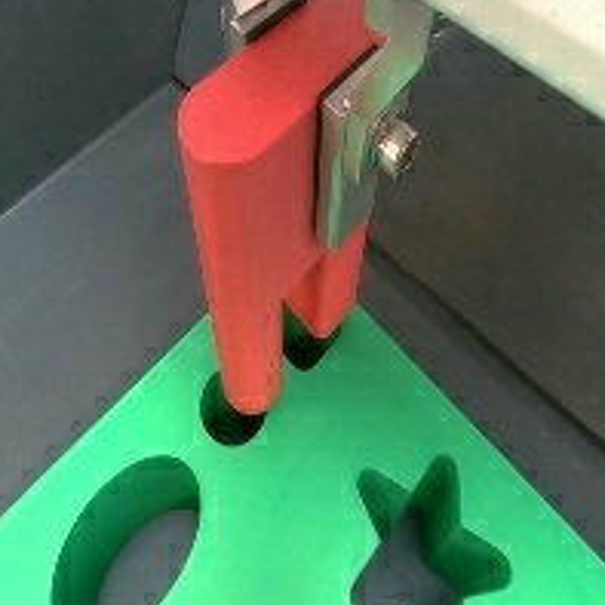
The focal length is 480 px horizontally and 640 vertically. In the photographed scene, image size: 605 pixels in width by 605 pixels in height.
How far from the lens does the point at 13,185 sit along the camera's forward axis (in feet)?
0.96

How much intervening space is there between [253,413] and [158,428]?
0.04 m

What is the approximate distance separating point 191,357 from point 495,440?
154mm

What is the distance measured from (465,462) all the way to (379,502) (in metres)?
0.04

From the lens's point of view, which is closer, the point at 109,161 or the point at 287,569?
the point at 287,569

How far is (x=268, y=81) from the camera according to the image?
0.381ft

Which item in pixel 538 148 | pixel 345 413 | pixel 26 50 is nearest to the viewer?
pixel 345 413

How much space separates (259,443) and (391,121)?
4.34 inches

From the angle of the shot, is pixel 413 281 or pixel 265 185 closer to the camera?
pixel 265 185

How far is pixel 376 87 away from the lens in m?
0.11

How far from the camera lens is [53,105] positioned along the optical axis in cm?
29.4

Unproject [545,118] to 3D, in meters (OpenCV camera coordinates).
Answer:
(0.121, -0.069, 0.240)

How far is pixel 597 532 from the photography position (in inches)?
9.04

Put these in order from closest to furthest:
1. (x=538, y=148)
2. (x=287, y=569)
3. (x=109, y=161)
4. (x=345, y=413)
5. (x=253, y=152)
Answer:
(x=253, y=152) → (x=287, y=569) → (x=345, y=413) → (x=538, y=148) → (x=109, y=161)

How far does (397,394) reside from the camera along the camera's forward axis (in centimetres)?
19.8

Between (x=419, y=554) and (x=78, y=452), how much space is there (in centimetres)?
14.8

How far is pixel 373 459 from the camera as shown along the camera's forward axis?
18.6cm

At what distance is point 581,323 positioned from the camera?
0.793ft

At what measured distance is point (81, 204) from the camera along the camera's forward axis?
11.73 inches

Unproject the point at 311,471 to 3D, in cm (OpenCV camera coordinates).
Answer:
(0.3, 4.8, 18.3)

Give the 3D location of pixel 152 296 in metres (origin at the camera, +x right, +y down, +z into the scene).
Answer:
(-0.086, -0.003, 0.271)

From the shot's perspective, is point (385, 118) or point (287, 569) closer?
point (385, 118)

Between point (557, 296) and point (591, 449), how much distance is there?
0.197ft
